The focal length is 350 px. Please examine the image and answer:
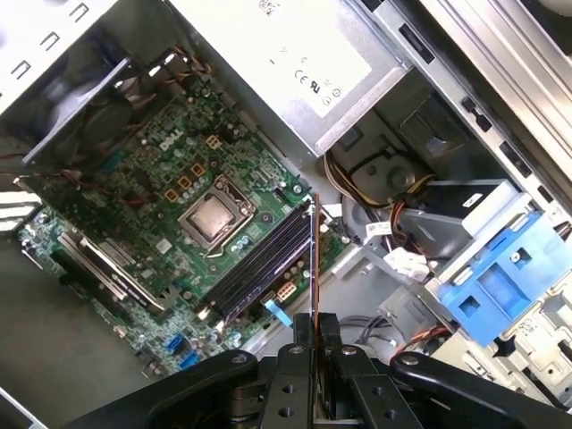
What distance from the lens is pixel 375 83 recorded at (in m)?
0.214

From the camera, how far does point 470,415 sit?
87 millimetres

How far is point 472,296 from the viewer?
0.217m

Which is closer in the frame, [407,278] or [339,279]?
[407,278]

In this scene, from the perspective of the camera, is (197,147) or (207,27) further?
(197,147)

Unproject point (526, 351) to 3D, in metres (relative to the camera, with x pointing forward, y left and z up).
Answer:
(0.230, -0.158, -0.088)

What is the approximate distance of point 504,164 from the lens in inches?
8.40

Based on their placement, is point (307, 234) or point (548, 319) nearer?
point (548, 319)

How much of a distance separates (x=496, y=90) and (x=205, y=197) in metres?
0.256

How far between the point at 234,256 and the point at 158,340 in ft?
0.393

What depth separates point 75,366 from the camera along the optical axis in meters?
0.298

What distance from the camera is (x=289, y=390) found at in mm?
92

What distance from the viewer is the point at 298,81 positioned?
0.212 meters

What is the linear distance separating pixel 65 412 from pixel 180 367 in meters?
0.123

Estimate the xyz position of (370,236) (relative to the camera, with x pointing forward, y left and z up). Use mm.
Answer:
(374, -89, -19)

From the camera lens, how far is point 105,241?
0.983 ft

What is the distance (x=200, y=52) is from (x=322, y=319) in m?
0.221

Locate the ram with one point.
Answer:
[315, 269]
